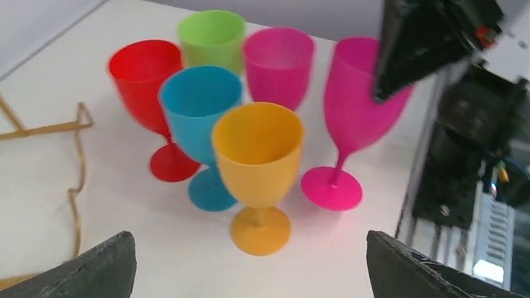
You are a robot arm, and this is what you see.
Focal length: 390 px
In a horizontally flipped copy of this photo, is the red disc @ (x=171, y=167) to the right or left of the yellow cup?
right
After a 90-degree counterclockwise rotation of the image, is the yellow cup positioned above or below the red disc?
above
